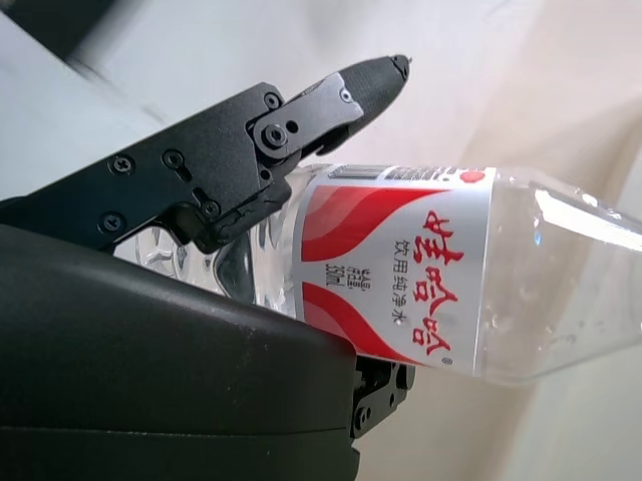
What's the distance from my viewpoint to the spot at (x=38, y=58)? A rough figure will do.
=> Its depth is about 126 mm.
Is it the spot at (x=196, y=19) or the spot at (x=67, y=33) that's closer to the camera?
=> The spot at (x=67, y=33) is closest.
Range to the spot at (x=132, y=84)? A rough figure will do.
=> 155 mm or so.
From the camera, how far is the spot at (x=119, y=44)? A rough figure will do.
=> 145 mm from the camera.
Camera distance of the spot at (x=81, y=70)? A rough figure will do.
=> Depth: 138 mm.
Estimate the camera's range to the spot at (x=121, y=66). A rough figure will do.
=> Approximately 149 mm.
